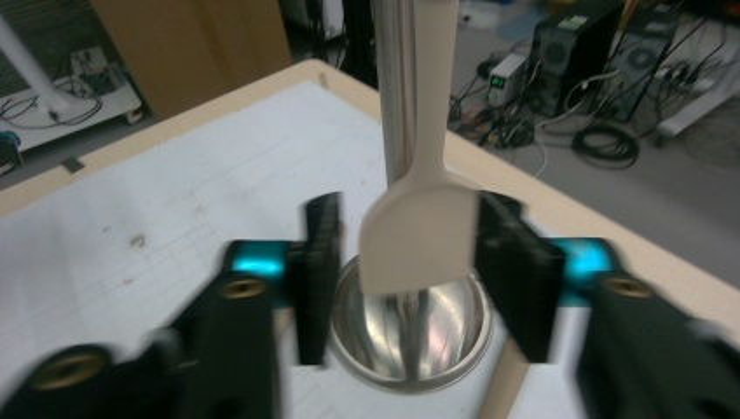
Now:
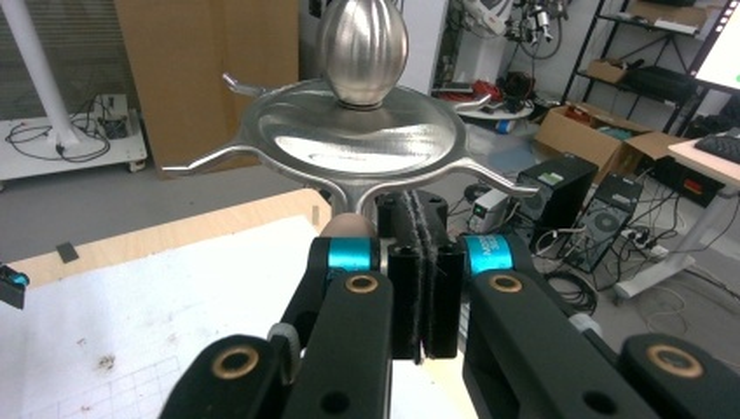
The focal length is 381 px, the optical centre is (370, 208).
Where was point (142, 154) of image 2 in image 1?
[136, 103]
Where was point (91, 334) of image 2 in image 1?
[115, 221]
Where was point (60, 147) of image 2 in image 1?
[53, 113]
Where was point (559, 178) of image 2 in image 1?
[581, 21]
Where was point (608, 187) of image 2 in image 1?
[639, 20]
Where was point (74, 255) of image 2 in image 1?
[79, 165]
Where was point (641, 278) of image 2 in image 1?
[686, 112]
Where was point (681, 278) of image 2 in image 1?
[730, 107]
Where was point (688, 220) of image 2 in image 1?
[732, 47]
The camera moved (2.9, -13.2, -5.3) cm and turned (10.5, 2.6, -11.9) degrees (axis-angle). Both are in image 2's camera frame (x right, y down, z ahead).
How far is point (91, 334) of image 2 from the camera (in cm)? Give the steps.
In image 1: (115, 221)
Lens distortion: small
Corrected for the turn = (115, 221) rotated by (-10.5, -2.6, 11.9) degrees = (82, 235)
Parallax in y = 235 - 334 = -99 px
Pixels from centre = 235 - 208 = 27 px
Depth = (focal length * move down - pixels from centre * move ahead) / parallax = (381 * (-13.2) - 27 * (-5.3)) / (-99) = (-5029.2 - (-143.1)) / (-99) = -4886.1 / (-99) = 49.4 cm
